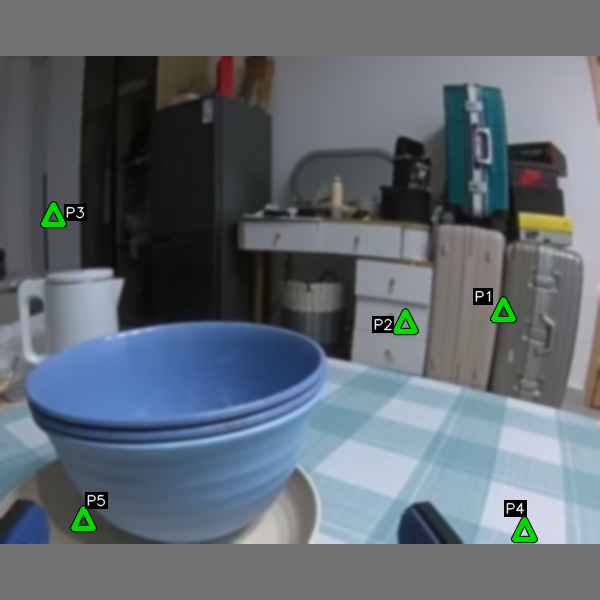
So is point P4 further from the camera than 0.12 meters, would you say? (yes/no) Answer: yes
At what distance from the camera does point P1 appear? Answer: 1.79 meters
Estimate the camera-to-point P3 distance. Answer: 3.34 meters
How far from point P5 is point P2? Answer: 1.90 meters
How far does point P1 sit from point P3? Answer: 3.57 meters
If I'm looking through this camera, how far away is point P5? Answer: 0.24 meters
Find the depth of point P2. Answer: 2.02 meters
